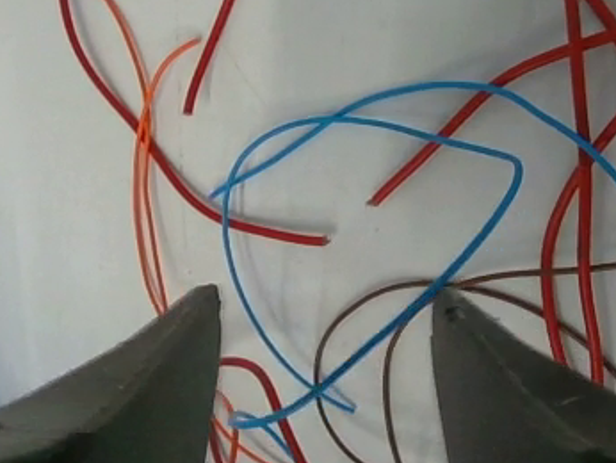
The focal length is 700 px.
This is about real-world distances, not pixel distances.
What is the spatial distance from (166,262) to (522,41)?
0.517ft

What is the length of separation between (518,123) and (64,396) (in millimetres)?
144

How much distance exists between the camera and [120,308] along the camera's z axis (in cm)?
29.5

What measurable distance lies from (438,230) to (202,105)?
0.095 meters

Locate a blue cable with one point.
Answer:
(518, 170)

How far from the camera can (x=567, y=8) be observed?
17.2 centimetres

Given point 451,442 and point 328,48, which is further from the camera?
point 328,48

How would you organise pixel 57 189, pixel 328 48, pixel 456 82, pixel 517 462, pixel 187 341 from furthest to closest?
pixel 57 189 → pixel 328 48 → pixel 456 82 → pixel 187 341 → pixel 517 462

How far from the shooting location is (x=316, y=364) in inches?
9.74

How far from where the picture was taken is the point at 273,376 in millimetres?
261

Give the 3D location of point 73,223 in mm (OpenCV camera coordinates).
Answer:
(-99, -3, 297)

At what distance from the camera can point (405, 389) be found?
23.2 centimetres

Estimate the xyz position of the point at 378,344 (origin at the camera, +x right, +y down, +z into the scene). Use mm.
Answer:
(24, 38, 233)

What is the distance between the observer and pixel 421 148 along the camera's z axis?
0.207 meters

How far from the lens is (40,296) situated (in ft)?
1.056

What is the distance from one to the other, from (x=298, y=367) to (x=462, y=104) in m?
0.113

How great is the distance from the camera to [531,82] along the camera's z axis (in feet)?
0.609

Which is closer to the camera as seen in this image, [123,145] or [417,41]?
[417,41]
